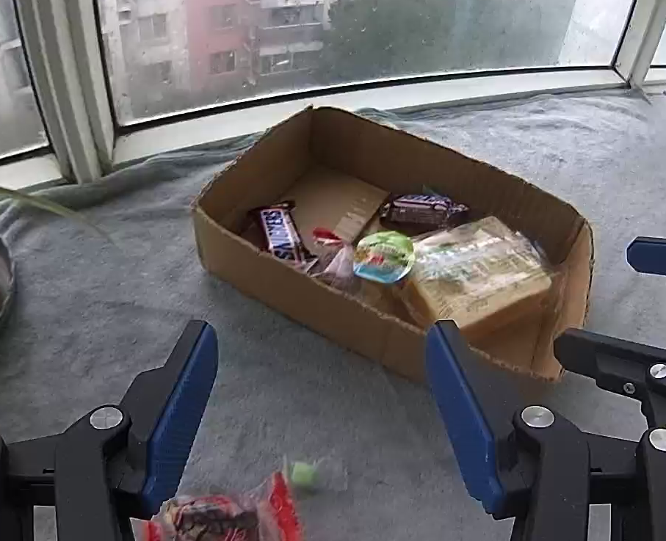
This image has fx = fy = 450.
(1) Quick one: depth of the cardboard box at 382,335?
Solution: Approximately 0.256 metres
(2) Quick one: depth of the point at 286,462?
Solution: Approximately 0.242 metres
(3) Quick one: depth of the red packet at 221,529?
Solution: Approximately 0.189 metres
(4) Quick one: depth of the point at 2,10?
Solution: Approximately 0.252 metres
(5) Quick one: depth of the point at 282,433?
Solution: Approximately 0.254 metres
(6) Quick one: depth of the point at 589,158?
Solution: Approximately 0.481 metres
